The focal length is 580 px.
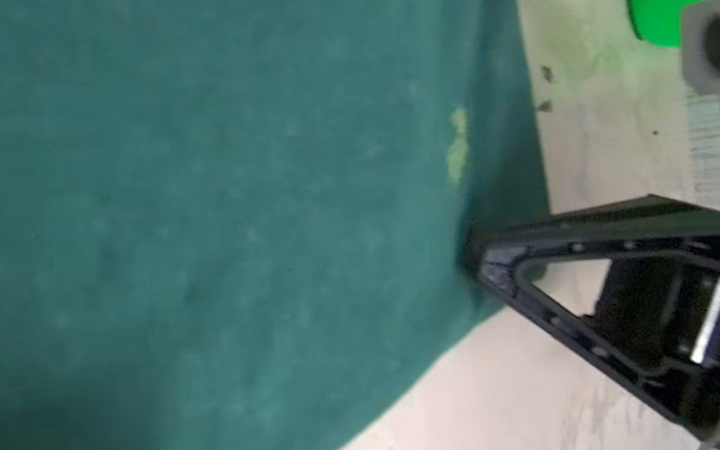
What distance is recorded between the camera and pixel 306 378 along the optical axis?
15.4 cm

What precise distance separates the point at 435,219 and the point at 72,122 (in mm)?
134

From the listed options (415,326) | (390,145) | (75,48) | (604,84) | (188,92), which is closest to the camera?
(75,48)

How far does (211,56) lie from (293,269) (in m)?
0.052

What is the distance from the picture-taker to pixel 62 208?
98 millimetres

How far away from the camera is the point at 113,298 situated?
10.6cm

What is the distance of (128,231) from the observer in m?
0.107

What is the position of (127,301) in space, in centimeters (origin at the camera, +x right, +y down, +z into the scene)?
(-4.6, 1.4, 10.8)

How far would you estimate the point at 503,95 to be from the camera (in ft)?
0.818

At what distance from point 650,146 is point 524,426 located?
294 millimetres

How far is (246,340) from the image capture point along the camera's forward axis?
13.3cm

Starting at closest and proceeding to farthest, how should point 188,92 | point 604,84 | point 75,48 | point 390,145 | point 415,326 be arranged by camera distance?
point 75,48 < point 188,92 < point 390,145 < point 415,326 < point 604,84

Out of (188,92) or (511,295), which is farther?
(511,295)

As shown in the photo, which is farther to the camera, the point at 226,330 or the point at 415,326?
the point at 415,326

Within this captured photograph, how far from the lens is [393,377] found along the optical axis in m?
0.194

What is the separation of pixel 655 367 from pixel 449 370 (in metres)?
0.067

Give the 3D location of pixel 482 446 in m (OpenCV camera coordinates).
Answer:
(0.047, 0.085, 0.254)

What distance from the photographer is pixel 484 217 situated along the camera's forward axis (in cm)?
24.3

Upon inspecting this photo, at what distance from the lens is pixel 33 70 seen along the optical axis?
9.3 centimetres

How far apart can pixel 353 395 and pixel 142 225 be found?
90 millimetres

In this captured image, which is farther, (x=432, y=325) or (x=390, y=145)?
(x=432, y=325)

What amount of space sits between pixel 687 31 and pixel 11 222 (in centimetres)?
23.4

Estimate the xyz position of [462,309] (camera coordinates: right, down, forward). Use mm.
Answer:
(36, 30, 234)
